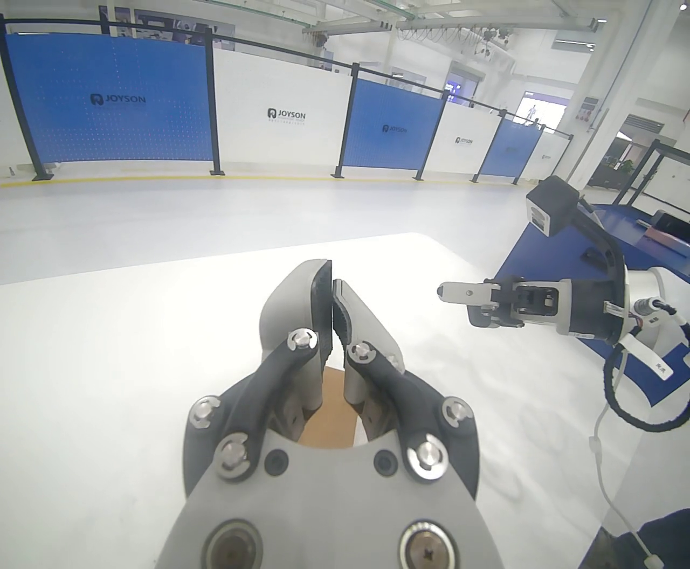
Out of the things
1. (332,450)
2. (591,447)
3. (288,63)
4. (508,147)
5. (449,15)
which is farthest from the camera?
(449,15)

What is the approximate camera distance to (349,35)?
4.595 meters

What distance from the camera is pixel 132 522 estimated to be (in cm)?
18.5

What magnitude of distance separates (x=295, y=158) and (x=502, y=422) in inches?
118.91

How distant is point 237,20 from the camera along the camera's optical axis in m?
3.769

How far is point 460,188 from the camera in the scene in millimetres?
3841

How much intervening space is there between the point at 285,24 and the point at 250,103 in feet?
10.709

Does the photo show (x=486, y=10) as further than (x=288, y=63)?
Yes

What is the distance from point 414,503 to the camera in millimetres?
52

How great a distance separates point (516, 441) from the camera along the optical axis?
29.6 cm

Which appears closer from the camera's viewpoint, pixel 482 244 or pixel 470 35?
pixel 482 244

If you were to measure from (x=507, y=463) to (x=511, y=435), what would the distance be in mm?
39

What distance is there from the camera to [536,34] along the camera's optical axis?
4342mm

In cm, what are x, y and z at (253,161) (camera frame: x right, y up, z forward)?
(-86.1, 128.0, 266.3)

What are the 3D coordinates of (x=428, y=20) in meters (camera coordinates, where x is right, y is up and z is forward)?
(1.777, 5.045, 4.567)

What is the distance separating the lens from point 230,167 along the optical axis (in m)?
2.600

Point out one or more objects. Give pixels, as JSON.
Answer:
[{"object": "carton", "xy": [328, 415]}]

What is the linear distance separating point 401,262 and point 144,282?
0.496 m
